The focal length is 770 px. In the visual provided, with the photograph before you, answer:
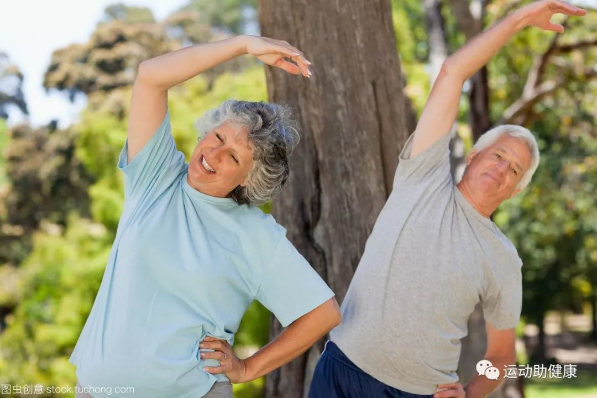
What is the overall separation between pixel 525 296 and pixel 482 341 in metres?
13.0

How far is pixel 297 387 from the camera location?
3.62 meters

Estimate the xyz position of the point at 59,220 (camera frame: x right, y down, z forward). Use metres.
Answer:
(-7.07, 0.63, 22.72)

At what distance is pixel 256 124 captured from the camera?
2.47 meters

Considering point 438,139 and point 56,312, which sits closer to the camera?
point 438,139

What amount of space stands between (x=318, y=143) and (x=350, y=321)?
1081 millimetres

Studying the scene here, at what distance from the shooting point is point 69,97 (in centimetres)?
2548

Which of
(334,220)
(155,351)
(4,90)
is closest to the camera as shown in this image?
(155,351)

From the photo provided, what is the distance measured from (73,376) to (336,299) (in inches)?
241

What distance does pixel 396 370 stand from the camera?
2.62m

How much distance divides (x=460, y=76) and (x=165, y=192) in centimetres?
107

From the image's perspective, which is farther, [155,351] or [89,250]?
[89,250]

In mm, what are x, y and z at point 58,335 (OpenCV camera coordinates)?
(-2823, 1605, 9031)

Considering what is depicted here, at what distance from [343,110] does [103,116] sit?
831 centimetres

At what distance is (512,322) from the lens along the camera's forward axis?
2.85 meters

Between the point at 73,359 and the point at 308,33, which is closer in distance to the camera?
the point at 73,359

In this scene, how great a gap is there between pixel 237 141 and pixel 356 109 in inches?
45.8

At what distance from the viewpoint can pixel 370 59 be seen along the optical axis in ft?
11.7

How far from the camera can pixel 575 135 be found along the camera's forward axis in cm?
1134

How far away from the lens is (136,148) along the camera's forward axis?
2.54 meters

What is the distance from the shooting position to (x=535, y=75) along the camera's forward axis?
854 cm

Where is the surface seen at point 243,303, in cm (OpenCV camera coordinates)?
(-18, 35, 253)

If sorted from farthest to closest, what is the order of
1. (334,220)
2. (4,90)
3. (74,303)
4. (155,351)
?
(4,90) > (74,303) > (334,220) > (155,351)
